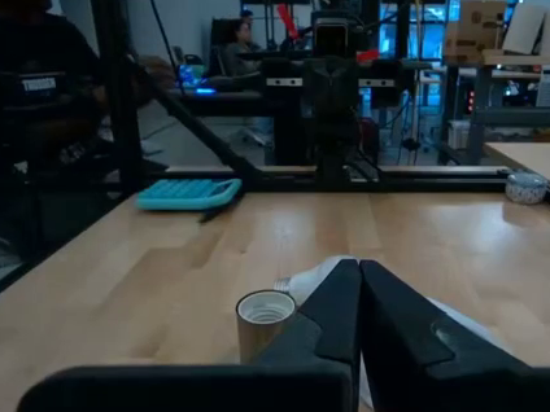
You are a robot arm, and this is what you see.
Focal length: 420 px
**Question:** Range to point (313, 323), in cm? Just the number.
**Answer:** 7.1

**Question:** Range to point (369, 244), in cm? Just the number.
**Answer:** 55.3

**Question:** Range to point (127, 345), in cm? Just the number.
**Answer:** 38.2

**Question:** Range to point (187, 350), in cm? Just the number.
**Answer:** 37.1

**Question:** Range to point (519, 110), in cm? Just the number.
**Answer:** 254.8

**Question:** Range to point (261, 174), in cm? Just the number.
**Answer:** 76.9

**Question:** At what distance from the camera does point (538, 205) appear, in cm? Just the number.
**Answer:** 65.9

